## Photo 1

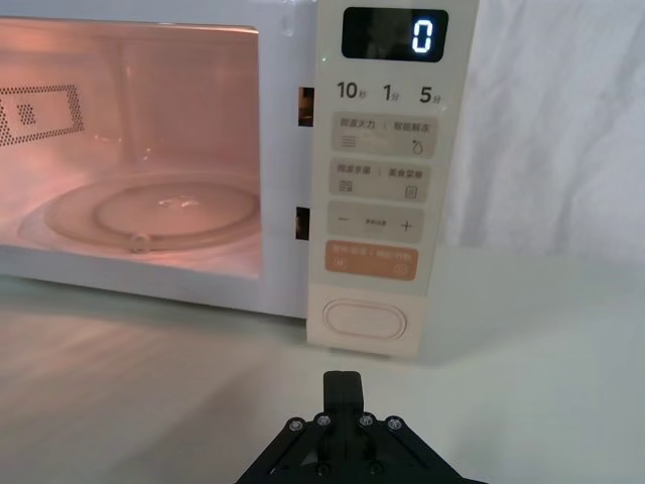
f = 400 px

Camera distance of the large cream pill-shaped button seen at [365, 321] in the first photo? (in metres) Somewhere near 0.275 m.
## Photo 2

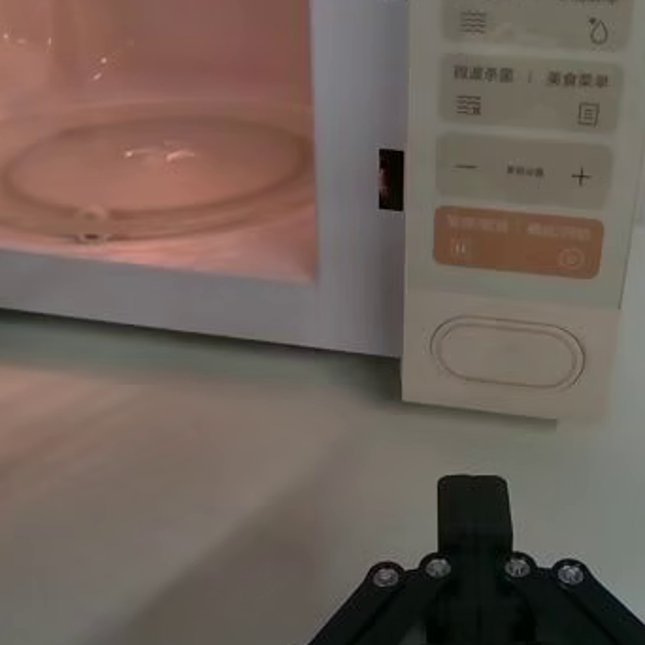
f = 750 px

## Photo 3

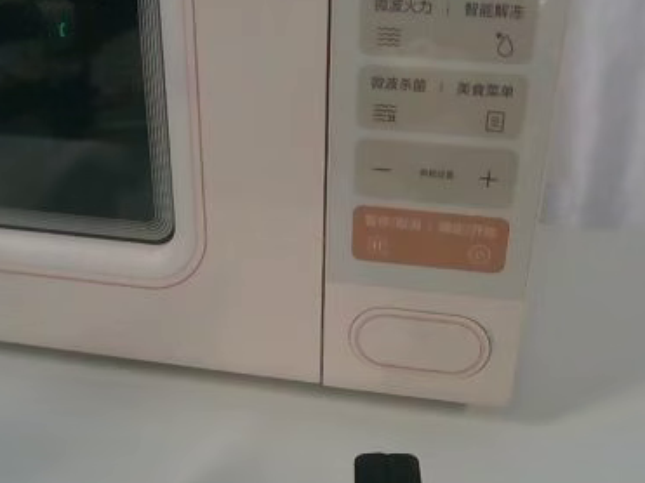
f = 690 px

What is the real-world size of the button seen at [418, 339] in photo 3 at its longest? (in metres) I make the button seen at [418, 339] in photo 3 about 0.058 m.
